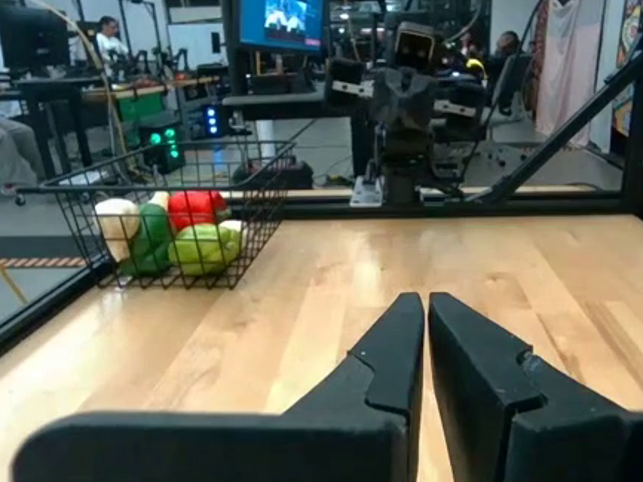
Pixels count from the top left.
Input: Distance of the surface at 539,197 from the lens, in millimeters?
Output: 744 millimeters
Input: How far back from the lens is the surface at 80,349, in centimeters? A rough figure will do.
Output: 46 centimeters
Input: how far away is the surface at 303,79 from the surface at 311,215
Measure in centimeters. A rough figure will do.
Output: 85 centimeters
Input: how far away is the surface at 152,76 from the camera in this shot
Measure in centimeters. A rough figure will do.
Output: 436 centimeters
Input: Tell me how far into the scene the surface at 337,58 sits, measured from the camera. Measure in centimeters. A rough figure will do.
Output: 56 centimeters
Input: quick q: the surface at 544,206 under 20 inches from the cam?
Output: no
